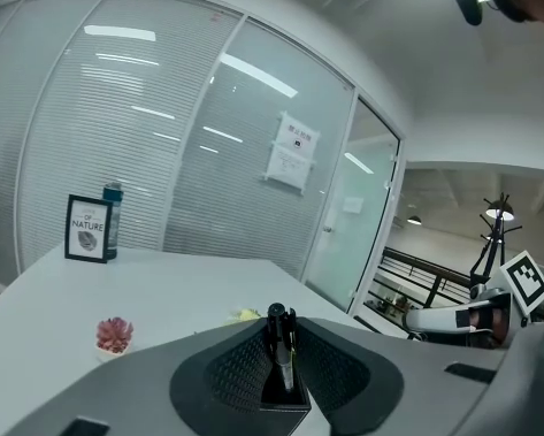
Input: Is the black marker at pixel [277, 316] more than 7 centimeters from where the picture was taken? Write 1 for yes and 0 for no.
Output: 1
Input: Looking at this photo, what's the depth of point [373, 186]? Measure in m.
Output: 1.865 meters
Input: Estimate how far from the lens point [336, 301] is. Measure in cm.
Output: 192.4 centimeters
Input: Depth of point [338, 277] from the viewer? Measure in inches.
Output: 77.3 inches
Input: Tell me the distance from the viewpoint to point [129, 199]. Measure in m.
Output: 0.828 meters
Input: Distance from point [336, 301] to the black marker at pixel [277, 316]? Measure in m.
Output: 2.225 meters
